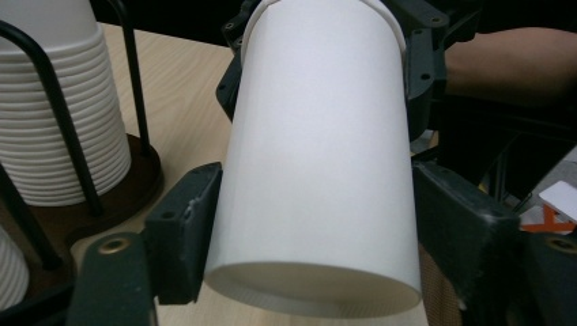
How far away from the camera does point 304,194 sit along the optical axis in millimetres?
69

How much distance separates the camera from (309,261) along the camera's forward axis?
0.204ft

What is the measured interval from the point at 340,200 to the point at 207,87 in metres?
0.34

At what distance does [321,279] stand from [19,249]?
18.2 cm

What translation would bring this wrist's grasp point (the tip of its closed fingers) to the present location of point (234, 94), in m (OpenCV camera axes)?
(-0.034, -0.038, 0.019)

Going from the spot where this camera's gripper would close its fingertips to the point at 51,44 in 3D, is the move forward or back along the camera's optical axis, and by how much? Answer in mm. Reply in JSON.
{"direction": "forward", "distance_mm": 25}

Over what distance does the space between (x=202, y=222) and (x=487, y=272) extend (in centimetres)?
6.9

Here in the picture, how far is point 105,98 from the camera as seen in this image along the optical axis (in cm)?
17.6

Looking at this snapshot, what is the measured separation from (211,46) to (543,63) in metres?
0.44

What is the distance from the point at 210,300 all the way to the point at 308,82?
143mm

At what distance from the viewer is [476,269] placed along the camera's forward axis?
0.220 ft

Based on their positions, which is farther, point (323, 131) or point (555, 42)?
point (555, 42)

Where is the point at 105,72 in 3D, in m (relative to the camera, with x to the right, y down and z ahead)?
(-0.108, -0.053, 0.172)

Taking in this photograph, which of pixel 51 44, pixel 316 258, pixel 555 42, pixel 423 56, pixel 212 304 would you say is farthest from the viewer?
pixel 555 42

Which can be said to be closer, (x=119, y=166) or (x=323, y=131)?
(x=323, y=131)

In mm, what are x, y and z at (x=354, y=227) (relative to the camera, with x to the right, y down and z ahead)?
(15, 15, 67)

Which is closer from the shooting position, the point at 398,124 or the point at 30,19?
the point at 398,124

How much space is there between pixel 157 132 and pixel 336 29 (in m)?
0.24

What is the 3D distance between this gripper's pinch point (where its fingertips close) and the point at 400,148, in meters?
0.04

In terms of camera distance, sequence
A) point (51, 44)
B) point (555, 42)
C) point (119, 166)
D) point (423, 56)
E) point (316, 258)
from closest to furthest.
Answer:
point (316, 258) < point (423, 56) < point (51, 44) < point (119, 166) < point (555, 42)

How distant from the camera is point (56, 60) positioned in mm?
142

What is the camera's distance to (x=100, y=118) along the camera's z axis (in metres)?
0.18

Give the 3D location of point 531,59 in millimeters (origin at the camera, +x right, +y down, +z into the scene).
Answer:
(243, -105, 294)

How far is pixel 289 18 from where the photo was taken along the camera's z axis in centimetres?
9.9

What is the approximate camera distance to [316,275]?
0.224 ft

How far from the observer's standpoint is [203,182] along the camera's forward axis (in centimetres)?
8.3

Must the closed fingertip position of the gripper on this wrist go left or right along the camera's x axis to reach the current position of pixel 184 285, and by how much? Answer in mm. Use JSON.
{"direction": "left", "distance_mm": 34}
